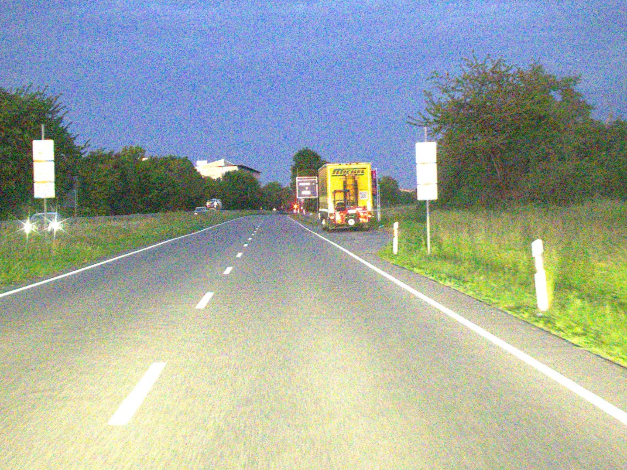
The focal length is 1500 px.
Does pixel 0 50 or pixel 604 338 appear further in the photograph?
pixel 0 50

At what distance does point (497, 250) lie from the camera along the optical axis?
38.1 m

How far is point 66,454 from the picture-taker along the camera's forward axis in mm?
9394

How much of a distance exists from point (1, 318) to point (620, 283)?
32.7 feet

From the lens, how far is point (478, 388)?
1255 centimetres

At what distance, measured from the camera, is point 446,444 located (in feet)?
32.0

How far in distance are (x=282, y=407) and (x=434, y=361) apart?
3.61 meters

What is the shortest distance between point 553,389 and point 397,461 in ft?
12.4

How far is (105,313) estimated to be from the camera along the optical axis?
21.6 metres

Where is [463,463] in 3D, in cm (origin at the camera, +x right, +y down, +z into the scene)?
(90, 137, 901)

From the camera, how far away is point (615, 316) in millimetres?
19380

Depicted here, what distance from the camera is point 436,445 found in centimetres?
971

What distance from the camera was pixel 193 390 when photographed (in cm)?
1255

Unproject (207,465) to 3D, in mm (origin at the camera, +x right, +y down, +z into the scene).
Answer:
(-633, 1380, 9002)

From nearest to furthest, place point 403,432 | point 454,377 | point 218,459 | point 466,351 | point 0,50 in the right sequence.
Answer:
point 218,459 → point 403,432 → point 454,377 → point 466,351 → point 0,50

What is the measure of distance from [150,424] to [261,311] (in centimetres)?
1115

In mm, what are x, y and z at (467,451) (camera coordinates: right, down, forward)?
(959, 1346, 9335)

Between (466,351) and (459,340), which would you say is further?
(459,340)

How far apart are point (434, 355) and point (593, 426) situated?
498 centimetres

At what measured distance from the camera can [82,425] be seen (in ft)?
34.8

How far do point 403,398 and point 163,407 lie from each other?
1.95 metres

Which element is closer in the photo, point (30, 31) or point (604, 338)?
point (604, 338)

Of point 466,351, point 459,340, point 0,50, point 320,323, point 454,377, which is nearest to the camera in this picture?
point 454,377
